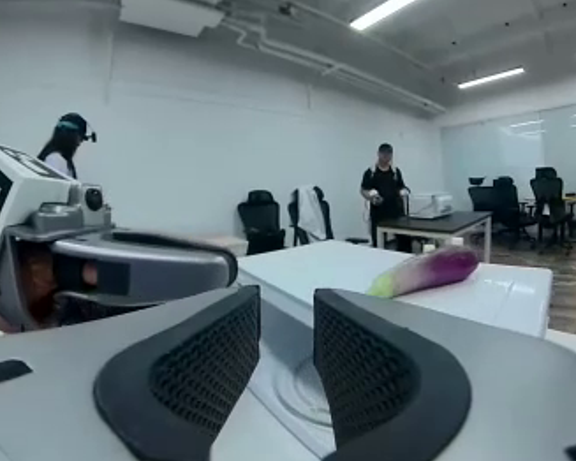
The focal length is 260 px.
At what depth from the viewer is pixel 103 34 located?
189.1 cm

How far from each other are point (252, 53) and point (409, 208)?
105.56 inches

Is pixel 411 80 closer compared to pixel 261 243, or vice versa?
pixel 261 243

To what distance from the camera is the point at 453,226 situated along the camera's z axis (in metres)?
2.22

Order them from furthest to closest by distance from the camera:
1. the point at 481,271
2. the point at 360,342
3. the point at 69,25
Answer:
the point at 69,25 → the point at 481,271 → the point at 360,342

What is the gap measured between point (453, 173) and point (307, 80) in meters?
3.95

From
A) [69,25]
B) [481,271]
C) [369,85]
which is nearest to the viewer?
[481,271]

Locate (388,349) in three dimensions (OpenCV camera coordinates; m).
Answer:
(0.030, 0.037, 0.081)

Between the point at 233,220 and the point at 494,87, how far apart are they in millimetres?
5721

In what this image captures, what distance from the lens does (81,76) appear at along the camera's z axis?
1911 mm

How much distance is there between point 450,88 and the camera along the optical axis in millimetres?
4986

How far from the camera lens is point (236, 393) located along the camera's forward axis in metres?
0.11

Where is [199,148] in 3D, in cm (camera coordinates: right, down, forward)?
(-97.2, -86.5, 272.4)

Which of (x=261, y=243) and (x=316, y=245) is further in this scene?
(x=261, y=243)

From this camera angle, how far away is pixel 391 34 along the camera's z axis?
3.48 m

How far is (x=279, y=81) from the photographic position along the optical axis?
10.214 feet

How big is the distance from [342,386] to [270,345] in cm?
47.8

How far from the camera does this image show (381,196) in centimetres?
300.1

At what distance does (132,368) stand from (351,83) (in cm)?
452.4

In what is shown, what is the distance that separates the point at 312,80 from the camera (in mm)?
3397

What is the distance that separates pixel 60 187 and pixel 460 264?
40.6 cm

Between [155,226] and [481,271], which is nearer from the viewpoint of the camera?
[481,271]

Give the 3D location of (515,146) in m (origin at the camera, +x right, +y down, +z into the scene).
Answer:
(4.414, -1.328, 4.081)
